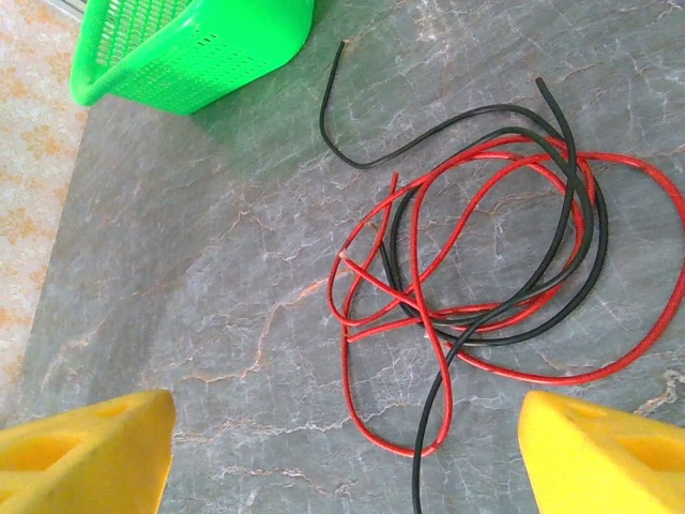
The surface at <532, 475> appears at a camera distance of 3.5 inches.
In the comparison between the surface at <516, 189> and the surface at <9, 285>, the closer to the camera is the surface at <516, 189>.
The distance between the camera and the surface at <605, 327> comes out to 6.6 inches.
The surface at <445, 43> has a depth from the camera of 9.9 inches.
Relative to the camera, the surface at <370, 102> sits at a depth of 11.0 inches.
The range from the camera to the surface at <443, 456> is 7.6 inches.
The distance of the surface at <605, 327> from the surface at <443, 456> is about 3.6 inches.
